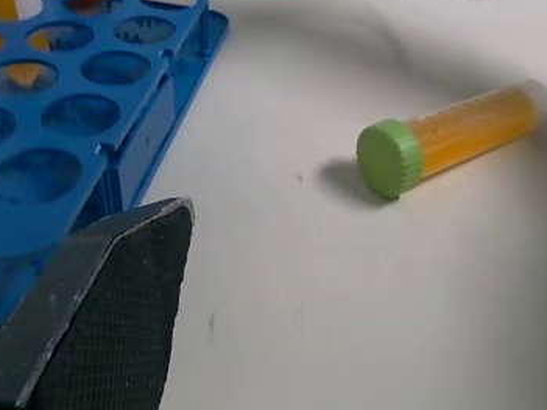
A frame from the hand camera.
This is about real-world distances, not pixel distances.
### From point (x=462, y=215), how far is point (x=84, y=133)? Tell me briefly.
The 3D distance between point (x=462, y=215) and point (x=84, y=133) comes to 16.1 centimeters.

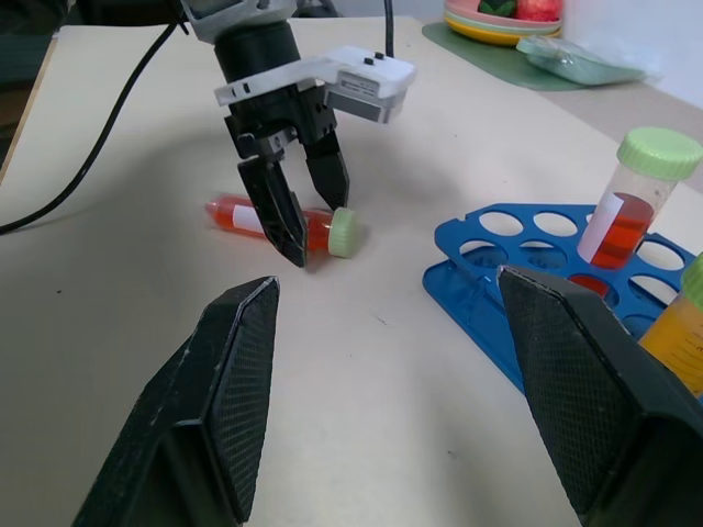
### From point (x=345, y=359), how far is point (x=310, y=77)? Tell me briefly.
The 3D distance between point (x=345, y=359) and point (x=310, y=77) comes to 16.1 centimeters.

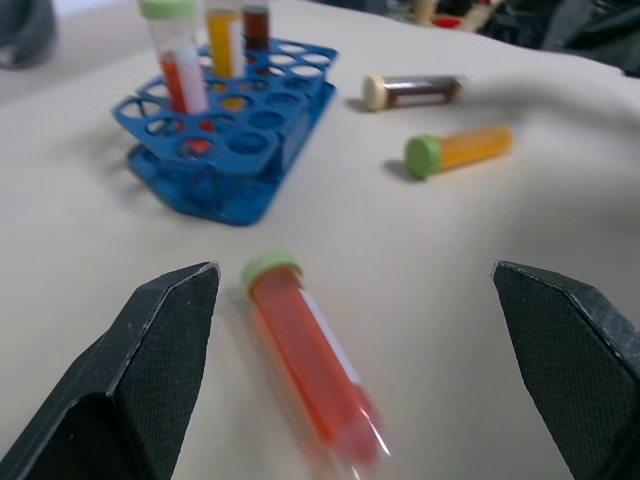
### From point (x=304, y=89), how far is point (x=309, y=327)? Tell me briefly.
The 3D distance between point (x=304, y=89) and point (x=309, y=327) comes to 23.2 centimeters.

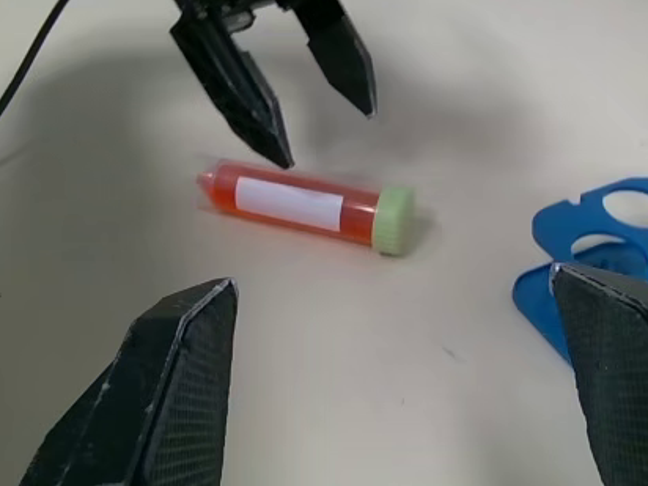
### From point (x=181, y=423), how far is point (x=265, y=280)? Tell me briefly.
The 3D distance between point (x=181, y=423) and point (x=265, y=280) comes to 21.6 centimeters.

